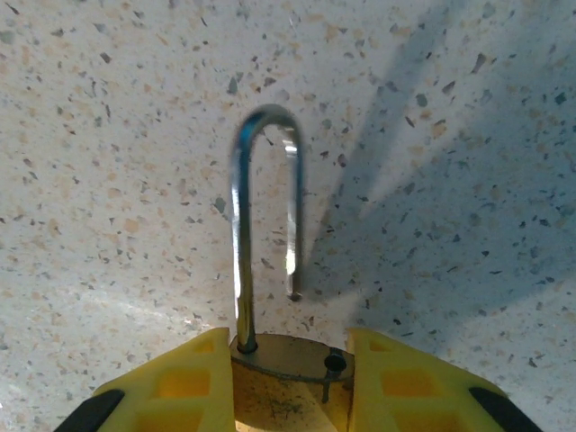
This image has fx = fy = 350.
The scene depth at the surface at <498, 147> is 9 cm.
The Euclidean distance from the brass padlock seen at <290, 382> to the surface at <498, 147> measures 8 cm.
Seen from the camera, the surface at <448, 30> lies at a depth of 8 cm.
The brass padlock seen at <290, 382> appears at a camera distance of 8 cm.
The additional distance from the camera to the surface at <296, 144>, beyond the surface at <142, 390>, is 3 cm.
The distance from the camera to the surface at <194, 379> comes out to 7 cm.
